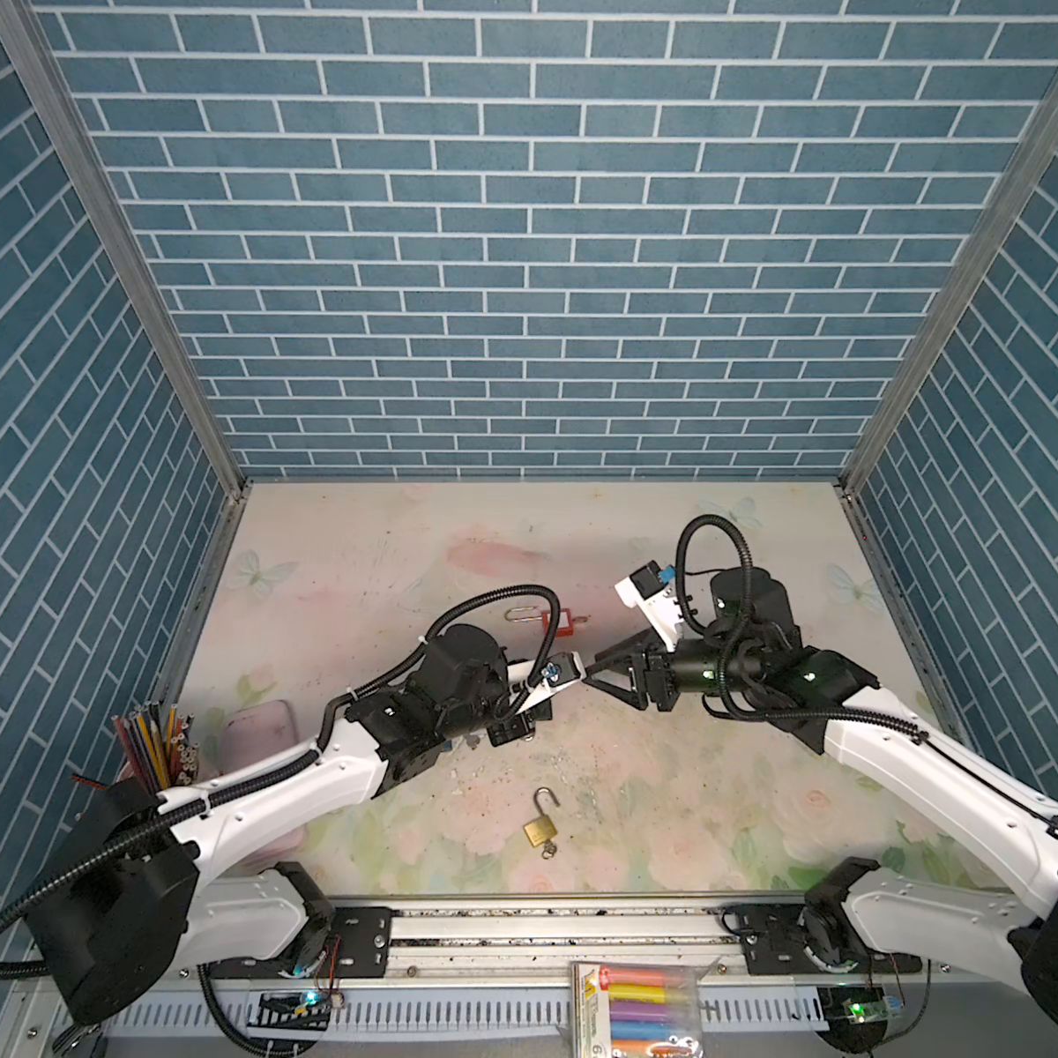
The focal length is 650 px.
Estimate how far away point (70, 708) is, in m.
0.81
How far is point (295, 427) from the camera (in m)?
1.18
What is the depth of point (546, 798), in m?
0.86
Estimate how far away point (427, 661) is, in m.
0.62
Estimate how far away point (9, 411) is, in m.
0.72
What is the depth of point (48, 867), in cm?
43.7
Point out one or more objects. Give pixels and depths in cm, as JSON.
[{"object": "large brass padlock", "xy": [541, 831], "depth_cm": 84.2}]
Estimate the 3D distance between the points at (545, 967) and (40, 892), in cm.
55.4
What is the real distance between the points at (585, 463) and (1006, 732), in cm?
76.5
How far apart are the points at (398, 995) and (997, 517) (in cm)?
98.5
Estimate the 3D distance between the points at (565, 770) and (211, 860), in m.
0.53
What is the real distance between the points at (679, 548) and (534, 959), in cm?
50.2
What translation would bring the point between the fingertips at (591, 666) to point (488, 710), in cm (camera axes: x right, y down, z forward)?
-11.5, 3.6, -5.1
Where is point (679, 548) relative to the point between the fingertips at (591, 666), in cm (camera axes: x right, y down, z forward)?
7.9, -13.7, -9.2
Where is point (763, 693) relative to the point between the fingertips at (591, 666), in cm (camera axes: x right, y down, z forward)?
14.0, -0.6, -15.1
